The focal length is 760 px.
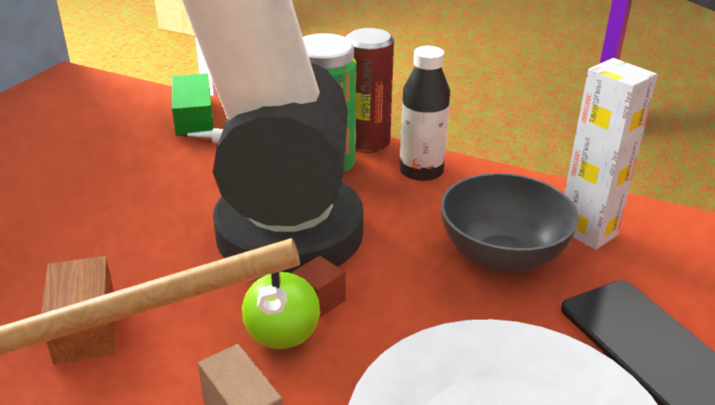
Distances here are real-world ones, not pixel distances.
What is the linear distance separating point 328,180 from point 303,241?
7.2cm

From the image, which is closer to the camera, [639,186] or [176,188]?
[176,188]

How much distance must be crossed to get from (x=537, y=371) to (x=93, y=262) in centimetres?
37.3

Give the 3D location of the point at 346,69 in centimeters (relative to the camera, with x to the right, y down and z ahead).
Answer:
(-1.1, -13.5, 77.1)

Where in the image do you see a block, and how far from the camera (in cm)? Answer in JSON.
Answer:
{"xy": [325, 283], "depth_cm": 63.7}

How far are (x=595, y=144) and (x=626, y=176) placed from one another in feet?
0.155

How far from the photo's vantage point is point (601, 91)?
0.660m

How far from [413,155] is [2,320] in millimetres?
429

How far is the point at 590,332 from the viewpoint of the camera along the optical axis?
2.053 feet

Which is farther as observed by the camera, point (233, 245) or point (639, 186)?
point (639, 186)

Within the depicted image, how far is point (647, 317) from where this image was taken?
2.099ft

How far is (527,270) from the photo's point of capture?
0.672 metres

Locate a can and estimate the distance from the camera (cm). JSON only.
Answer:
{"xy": [373, 88], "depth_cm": 83.1}

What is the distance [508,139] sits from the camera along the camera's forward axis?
2.142 meters

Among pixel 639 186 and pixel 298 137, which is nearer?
pixel 298 137

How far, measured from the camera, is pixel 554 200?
726 millimetres

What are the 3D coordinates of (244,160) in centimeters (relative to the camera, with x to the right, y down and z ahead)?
(-9.4, -3.5, 63.0)

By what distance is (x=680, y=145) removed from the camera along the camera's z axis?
2121 mm

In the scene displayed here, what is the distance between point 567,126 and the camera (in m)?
2.211
